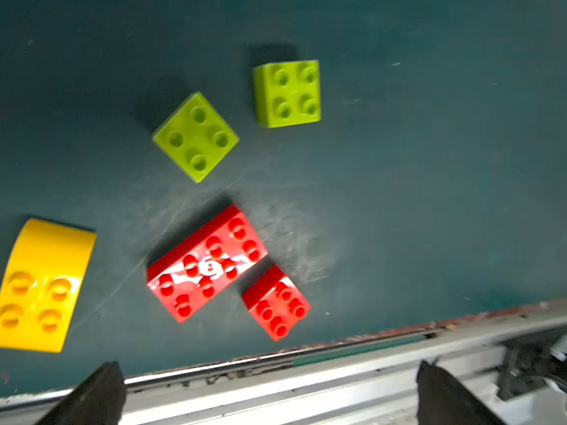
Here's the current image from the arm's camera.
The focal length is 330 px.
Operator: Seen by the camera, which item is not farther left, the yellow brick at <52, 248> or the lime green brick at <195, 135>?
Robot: The lime green brick
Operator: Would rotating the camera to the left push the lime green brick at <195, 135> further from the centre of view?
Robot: No
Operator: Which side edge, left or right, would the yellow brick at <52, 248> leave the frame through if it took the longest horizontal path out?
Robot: Right
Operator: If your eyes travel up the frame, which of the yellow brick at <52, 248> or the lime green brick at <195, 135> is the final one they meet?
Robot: The lime green brick
